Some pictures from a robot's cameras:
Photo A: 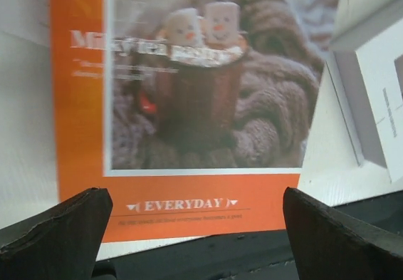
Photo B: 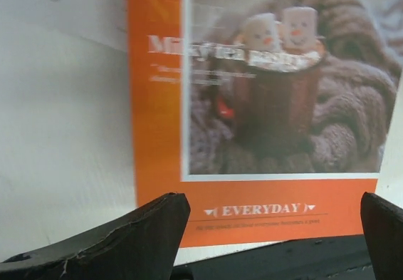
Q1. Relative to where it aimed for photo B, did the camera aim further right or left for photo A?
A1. Right

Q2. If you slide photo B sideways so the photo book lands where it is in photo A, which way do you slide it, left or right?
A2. Left

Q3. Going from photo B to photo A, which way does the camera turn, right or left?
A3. Right

